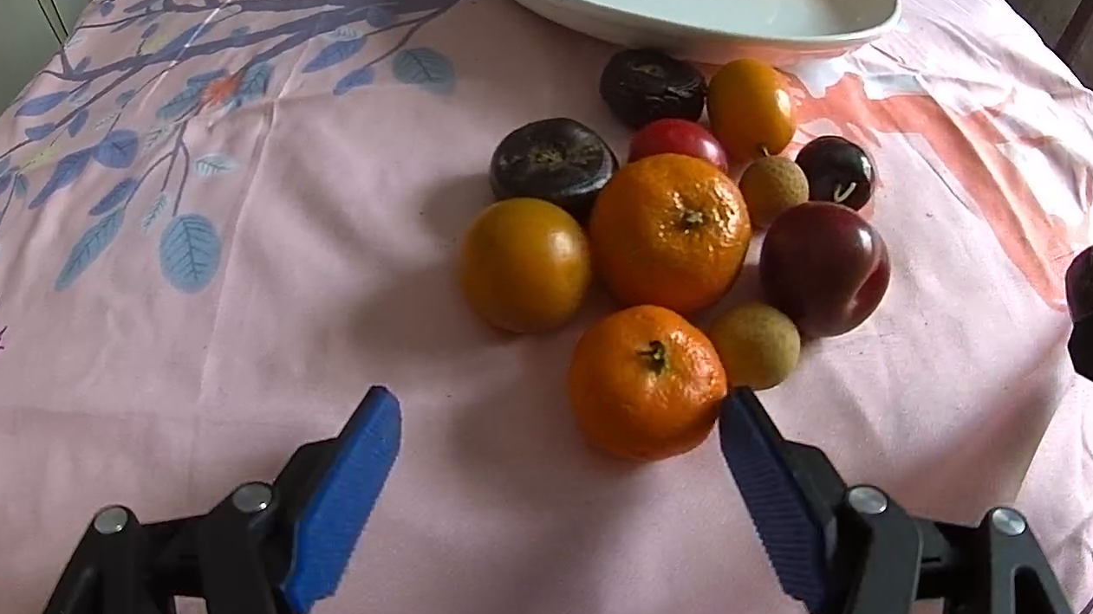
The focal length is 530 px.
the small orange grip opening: 3.7 cm.
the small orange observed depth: 11.4 cm.
